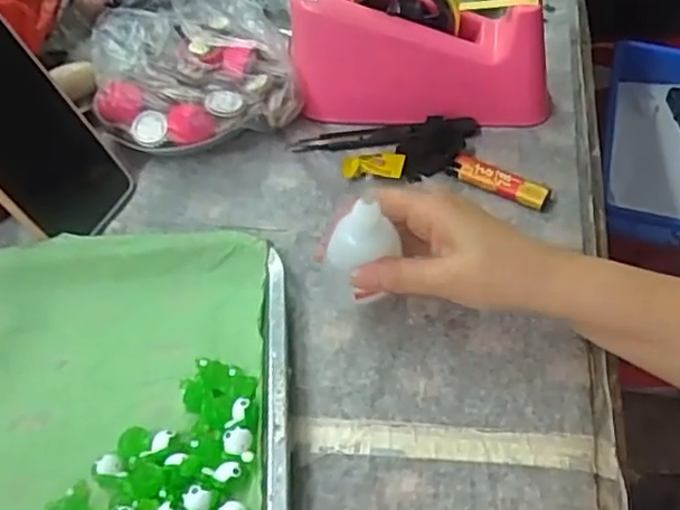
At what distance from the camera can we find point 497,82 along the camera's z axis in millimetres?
504

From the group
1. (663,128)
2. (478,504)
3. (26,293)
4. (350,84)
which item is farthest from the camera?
(663,128)

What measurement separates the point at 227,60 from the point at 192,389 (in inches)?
10.04

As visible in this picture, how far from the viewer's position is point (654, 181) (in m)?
0.82

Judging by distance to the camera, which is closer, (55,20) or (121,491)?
(121,491)

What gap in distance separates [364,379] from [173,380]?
109 mm

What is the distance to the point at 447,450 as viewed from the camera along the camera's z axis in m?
0.38

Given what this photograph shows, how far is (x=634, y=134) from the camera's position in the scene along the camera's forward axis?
34.76 inches

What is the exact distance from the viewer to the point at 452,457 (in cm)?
37.7

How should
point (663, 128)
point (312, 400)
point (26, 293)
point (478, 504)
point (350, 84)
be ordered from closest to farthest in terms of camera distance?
point (478, 504), point (312, 400), point (26, 293), point (350, 84), point (663, 128)

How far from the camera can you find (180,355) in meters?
0.44

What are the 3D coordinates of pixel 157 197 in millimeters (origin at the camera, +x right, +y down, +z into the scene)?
(-128, -42, 514)

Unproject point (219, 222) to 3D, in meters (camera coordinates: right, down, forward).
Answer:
(-0.081, -0.024, 0.496)

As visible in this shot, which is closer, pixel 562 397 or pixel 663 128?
pixel 562 397

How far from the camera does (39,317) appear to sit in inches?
17.84

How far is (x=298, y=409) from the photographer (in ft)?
1.32

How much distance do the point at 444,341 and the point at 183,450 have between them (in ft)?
0.51

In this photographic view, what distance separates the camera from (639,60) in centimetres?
93.3

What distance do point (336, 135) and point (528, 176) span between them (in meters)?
0.15

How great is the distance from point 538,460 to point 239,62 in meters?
0.36

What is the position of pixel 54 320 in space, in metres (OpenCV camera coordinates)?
(-0.170, 0.038, 0.452)

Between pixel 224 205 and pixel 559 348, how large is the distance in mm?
255

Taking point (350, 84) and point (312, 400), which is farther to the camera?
point (350, 84)
